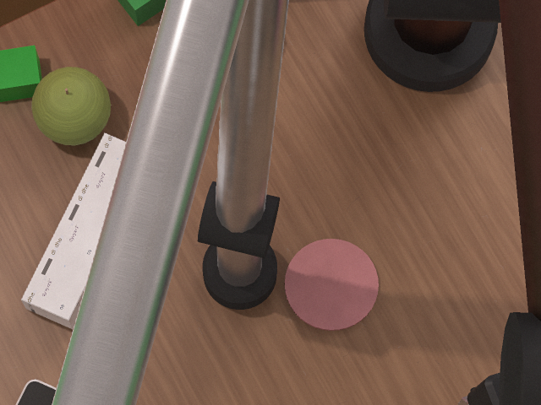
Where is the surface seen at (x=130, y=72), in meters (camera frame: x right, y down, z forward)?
(-0.138, -0.128, 1.596)

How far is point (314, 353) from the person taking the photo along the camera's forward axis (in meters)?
1.516

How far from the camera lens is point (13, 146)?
157.2 cm

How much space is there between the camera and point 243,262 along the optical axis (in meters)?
1.415

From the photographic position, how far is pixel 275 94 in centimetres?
115.0

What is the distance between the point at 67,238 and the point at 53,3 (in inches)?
10.20

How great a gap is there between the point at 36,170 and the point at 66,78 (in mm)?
103

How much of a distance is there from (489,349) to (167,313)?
1.002ft

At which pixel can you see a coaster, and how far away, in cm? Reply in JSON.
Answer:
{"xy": [331, 284], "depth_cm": 153.2}

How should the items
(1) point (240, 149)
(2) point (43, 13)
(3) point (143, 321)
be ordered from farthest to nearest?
(2) point (43, 13), (1) point (240, 149), (3) point (143, 321)

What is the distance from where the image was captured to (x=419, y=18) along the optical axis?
1.466 metres

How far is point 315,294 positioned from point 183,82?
0.739m

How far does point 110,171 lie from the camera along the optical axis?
1.524 metres

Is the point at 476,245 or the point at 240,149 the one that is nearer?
the point at 240,149

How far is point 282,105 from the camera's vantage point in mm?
1588

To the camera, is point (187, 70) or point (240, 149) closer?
point (187, 70)

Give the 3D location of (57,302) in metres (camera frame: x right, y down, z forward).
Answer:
(-0.197, 0.092, 1.487)

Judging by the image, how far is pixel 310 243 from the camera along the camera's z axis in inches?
60.75
